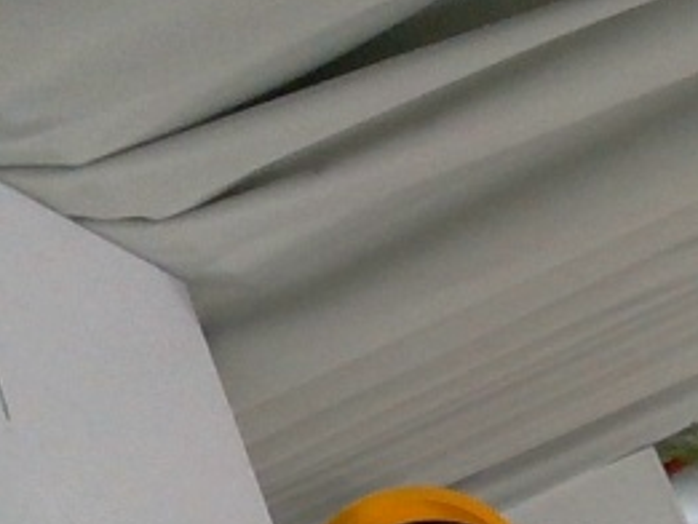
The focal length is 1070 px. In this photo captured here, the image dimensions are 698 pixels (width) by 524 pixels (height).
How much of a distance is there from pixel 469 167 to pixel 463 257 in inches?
4.26

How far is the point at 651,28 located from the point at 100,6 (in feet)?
1.25

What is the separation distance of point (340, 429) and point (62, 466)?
2.067 ft

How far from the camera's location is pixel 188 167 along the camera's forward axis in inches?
28.81

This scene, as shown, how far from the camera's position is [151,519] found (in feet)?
2.28

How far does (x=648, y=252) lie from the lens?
105.8 centimetres

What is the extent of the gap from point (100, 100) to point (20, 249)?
0.399ft

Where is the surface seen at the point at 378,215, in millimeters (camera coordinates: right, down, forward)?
(25, -37, 906)

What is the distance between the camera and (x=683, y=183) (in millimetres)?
927

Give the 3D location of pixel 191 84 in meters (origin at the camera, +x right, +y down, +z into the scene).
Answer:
(-0.093, -0.104, 0.651)

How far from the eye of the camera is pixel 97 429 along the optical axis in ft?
2.25

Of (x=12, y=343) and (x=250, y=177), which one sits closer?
(x=12, y=343)

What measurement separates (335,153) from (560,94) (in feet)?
0.55

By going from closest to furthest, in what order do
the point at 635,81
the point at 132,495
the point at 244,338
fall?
the point at 132,495, the point at 635,81, the point at 244,338

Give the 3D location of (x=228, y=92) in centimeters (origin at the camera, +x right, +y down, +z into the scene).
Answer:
(-7.3, -10.2, 67.3)

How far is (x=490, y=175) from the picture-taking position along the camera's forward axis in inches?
35.54

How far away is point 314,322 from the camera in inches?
38.52

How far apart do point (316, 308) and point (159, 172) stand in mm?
283

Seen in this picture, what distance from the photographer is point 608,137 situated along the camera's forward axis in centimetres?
91.6

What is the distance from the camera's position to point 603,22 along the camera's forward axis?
755mm

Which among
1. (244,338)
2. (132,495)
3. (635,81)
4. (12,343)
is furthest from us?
(244,338)

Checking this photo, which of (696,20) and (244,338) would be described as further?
(244,338)
